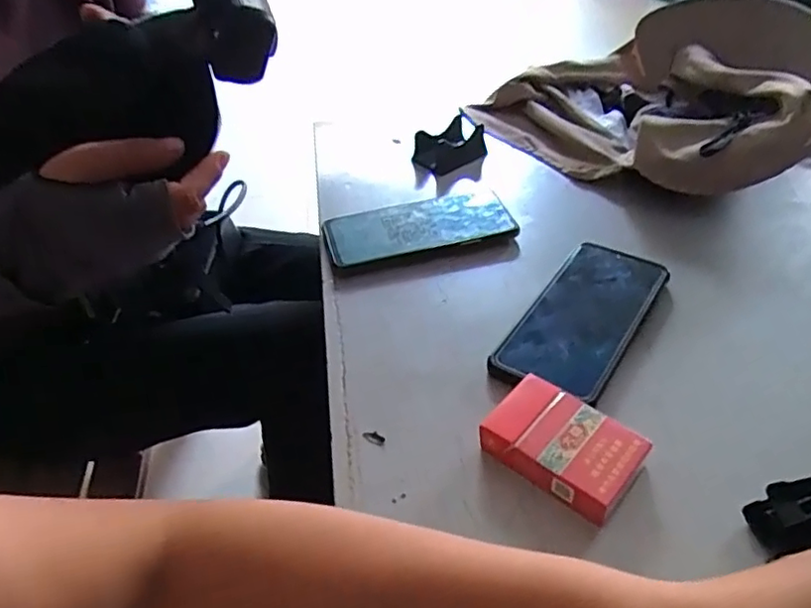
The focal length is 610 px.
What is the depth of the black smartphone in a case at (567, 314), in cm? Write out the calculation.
Edge pixels: (594, 244), (511, 385)
Actual span ≈ 12.3 cm
Span in the image = √((594 - 511)² + (385 - 244)²) = 164 px
Depth = focal length · actual span / span in the image = 610 · 12.3 / 164 = 45.8 cm
